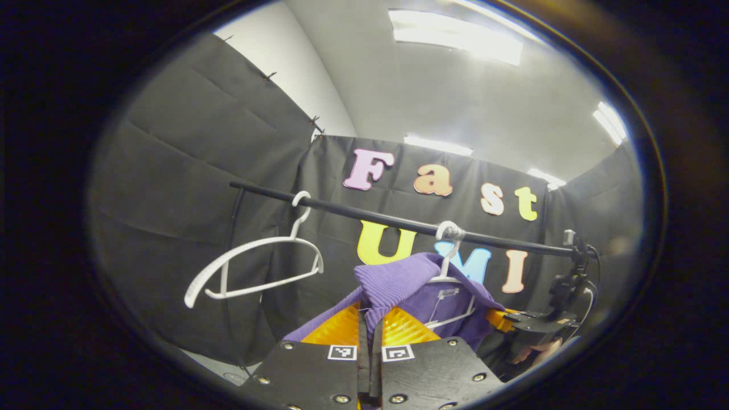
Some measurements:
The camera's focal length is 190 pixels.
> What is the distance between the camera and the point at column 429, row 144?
2841 millimeters from the camera.
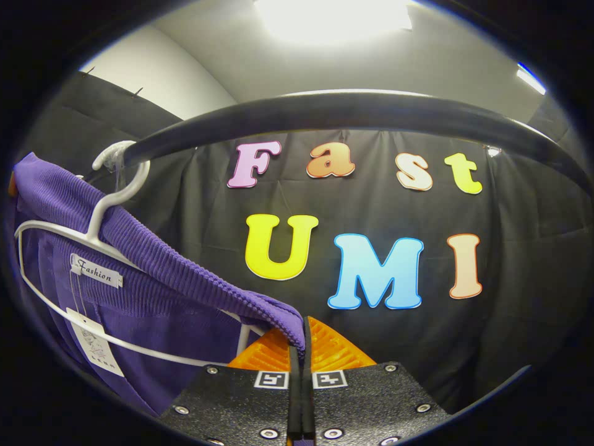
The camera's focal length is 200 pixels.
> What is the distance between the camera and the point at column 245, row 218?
886 millimeters from the camera.
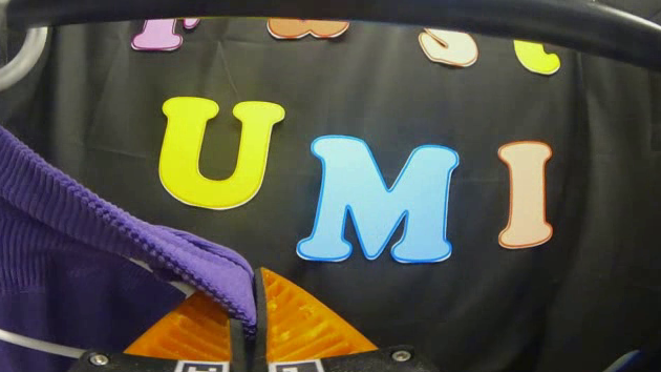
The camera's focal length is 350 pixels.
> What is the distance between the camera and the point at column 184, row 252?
113 millimeters from the camera.
